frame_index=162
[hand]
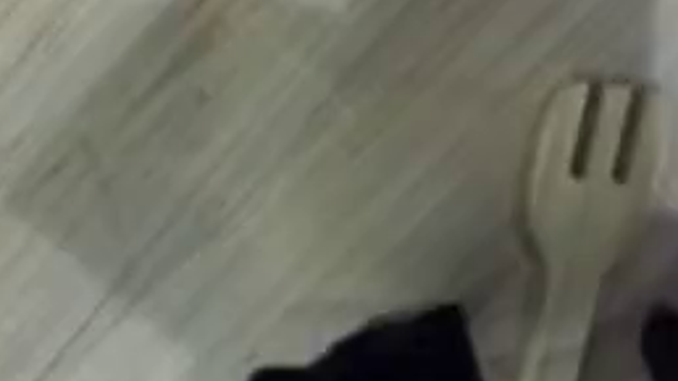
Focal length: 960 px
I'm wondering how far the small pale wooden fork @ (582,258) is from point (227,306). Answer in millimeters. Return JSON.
{"answer_mm": 75}
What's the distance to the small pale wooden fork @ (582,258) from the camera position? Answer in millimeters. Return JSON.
{"answer_mm": 198}
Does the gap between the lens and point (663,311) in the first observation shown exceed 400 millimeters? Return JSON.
{"answer": false}
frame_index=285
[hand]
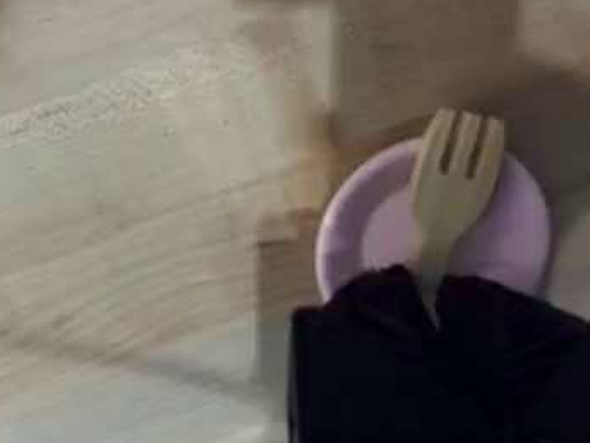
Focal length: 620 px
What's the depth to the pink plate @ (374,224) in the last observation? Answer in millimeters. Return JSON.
{"answer_mm": 207}
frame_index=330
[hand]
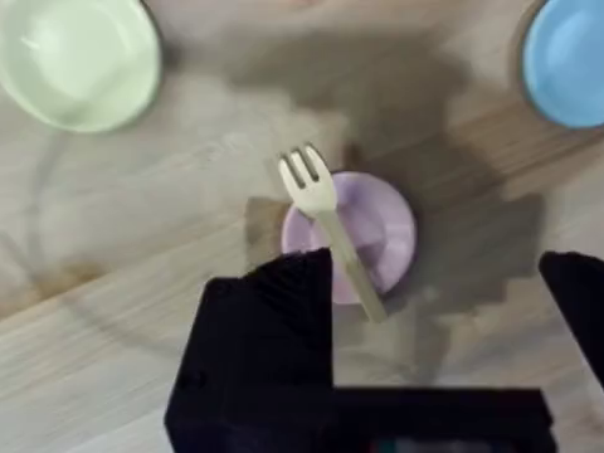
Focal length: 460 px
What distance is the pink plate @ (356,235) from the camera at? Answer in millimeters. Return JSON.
{"answer_mm": 270}
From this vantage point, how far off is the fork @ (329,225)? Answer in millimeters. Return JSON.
{"answer_mm": 258}
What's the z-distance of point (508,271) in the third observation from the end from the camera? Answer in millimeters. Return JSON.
{"answer_mm": 203}
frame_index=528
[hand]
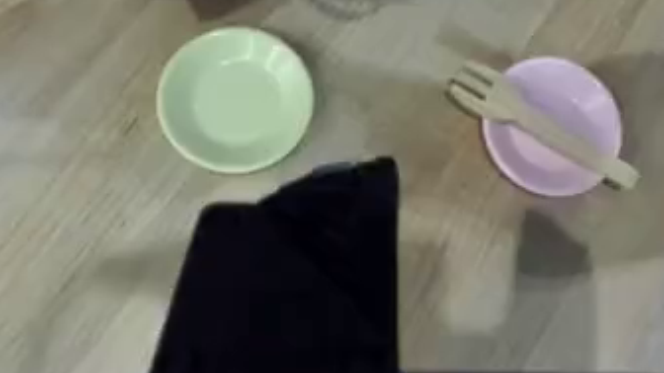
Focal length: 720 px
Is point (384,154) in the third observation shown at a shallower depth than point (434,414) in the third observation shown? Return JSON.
{"answer": false}
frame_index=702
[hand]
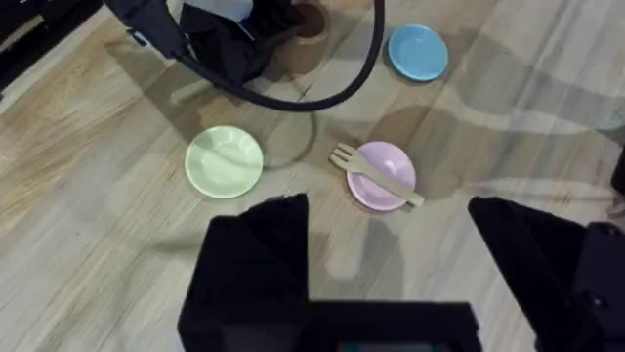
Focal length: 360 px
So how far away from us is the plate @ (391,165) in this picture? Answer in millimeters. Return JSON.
{"answer_mm": 404}
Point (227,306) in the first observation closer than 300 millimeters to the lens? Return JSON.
{"answer": true}
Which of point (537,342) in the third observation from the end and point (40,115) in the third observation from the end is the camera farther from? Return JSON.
{"answer": "point (537,342) in the third observation from the end"}
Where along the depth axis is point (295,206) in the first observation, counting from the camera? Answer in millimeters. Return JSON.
{"answer_mm": 195}
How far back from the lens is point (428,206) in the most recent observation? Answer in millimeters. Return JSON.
{"answer_mm": 406}
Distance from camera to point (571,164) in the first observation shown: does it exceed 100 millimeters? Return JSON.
{"answer": true}
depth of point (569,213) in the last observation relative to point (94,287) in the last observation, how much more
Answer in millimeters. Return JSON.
{"answer_mm": 103}
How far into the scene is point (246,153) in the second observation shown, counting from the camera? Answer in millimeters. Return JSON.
{"answer_mm": 203}
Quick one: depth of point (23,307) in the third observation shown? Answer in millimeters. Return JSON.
{"answer_mm": 279}
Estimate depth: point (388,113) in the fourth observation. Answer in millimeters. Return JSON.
{"answer_mm": 392}
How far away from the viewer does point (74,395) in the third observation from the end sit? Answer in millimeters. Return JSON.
{"answer_mm": 293}
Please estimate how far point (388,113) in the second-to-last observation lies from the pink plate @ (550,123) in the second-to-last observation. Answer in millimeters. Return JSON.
{"answer_mm": 88}
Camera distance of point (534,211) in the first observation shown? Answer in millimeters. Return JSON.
{"answer_mm": 196}
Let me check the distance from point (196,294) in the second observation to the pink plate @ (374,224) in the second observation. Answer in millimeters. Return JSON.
{"answer_mm": 66}
